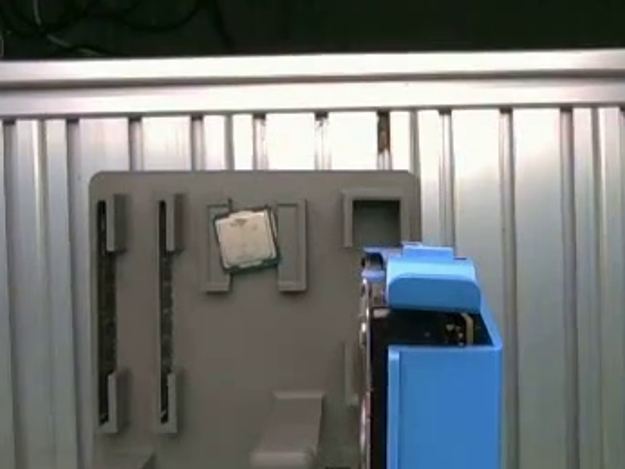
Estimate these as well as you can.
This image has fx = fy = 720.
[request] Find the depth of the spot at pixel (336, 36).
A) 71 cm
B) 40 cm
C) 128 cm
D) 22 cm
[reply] C) 128 cm
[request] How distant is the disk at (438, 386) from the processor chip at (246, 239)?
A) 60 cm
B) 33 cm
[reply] B) 33 cm
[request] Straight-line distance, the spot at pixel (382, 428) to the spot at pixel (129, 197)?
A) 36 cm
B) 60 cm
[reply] A) 36 cm
